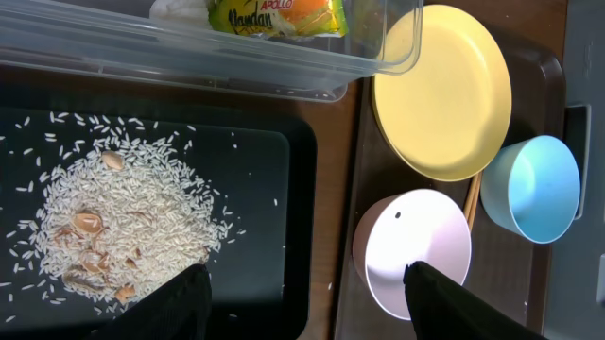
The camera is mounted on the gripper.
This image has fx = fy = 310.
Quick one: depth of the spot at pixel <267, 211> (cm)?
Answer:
Looks like 27.7 centimeters.
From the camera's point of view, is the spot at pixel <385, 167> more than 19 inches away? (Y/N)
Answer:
N
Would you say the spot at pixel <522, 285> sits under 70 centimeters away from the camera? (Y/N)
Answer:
Y
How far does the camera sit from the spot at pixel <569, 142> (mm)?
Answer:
Depth: 402 millimeters.
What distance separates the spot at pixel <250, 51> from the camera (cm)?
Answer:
Close to 17.3 centimeters.
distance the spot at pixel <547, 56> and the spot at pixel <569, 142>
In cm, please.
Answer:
Best guess: 11.7 centimeters.
